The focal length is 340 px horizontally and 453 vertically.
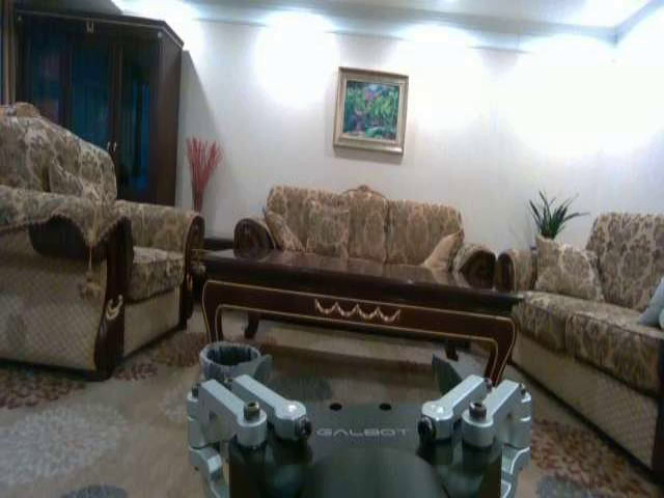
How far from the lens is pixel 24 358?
1616mm

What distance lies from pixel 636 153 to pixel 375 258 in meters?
2.58

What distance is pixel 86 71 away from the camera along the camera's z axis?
345.9 centimetres

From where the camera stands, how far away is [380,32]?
3670mm

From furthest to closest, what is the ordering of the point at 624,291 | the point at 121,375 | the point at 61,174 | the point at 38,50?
the point at 38,50 → the point at 624,291 → the point at 61,174 → the point at 121,375

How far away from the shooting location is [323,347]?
8.169 ft

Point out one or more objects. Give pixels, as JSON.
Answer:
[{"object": "bin", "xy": [230, 362]}]

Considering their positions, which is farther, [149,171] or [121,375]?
[149,171]

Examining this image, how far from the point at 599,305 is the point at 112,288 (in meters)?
2.73

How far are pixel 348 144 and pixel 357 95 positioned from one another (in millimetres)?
410

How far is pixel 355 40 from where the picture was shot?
3688 millimetres

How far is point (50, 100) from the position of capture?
3.49 metres

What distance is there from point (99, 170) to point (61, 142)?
0.998 ft

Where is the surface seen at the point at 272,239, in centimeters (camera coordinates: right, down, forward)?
(-55.9, -10.5, 299.2)

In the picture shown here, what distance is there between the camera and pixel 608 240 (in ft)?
7.76

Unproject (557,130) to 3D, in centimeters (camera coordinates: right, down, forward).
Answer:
(240.4, -101.0, 360.9)

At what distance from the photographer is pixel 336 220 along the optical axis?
3.35 metres

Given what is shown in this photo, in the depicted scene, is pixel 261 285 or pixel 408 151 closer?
pixel 261 285
